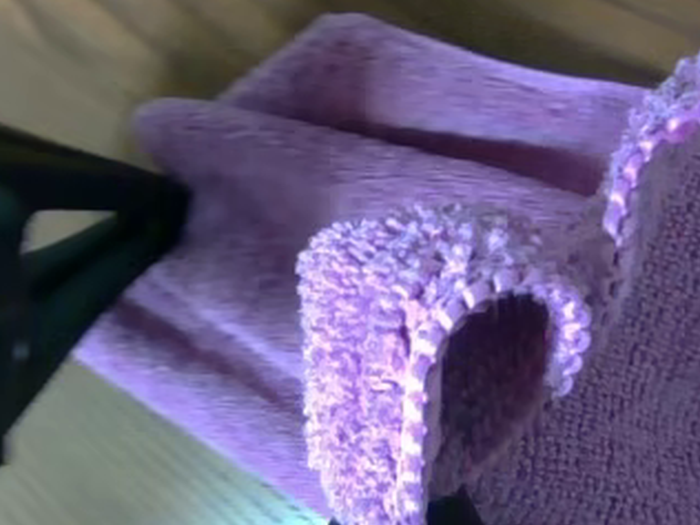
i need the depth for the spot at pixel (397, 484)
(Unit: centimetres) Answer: 7.6 centimetres
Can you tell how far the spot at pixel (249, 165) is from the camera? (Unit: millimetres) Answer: 185 millimetres
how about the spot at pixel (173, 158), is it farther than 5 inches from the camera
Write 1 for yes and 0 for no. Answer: 1
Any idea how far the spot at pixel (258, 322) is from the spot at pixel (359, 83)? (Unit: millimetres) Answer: 65 millimetres
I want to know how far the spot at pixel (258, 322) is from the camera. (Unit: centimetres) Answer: 18.5 centimetres
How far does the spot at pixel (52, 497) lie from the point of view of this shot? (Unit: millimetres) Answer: 232 millimetres
